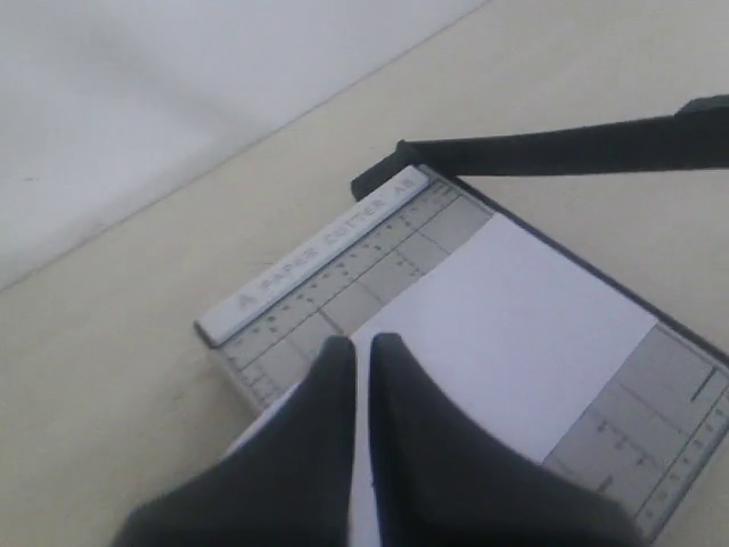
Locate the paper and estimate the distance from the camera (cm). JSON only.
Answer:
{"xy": [513, 331], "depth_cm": 29.5}

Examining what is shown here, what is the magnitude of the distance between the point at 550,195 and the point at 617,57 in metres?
0.19

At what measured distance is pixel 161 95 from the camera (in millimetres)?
373

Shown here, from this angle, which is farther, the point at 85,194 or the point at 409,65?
the point at 409,65

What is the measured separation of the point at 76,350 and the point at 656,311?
0.33 metres

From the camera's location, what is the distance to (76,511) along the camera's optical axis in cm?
27.4

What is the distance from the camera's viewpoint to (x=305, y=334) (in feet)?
0.97

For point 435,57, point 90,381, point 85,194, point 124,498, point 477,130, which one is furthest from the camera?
point 435,57

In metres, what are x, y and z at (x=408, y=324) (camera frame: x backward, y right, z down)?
(-0.300, 0.025, 0.041)

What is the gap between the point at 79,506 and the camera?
27.6cm

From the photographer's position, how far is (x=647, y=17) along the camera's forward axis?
521mm

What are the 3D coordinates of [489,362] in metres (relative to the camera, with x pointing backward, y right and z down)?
(-0.284, 0.064, 0.058)

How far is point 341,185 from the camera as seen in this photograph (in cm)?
40.6

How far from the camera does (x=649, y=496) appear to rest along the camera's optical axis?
241mm

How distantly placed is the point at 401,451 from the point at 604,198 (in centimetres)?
35.0

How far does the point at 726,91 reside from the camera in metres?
0.45

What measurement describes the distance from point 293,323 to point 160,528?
0.25 metres

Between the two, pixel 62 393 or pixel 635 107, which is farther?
pixel 635 107
